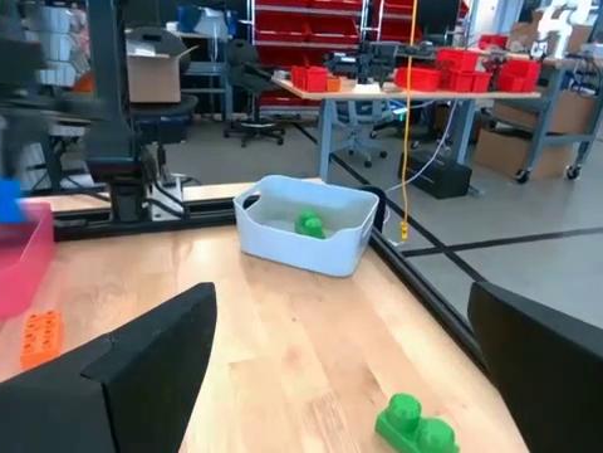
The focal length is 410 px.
- Scrolling through this picture from its upper end, which of the orange block at column 43, row 335 or the green block at column 417, row 434 do you come across first?
- the orange block
- Would the orange block at column 43, row 335 survive a crop that discards the left half of the image?
- no
- In standard image pixel coordinates, would the check x(the green block at column 417, row 434) < x(the orange block at column 43, row 335) pass?
- no
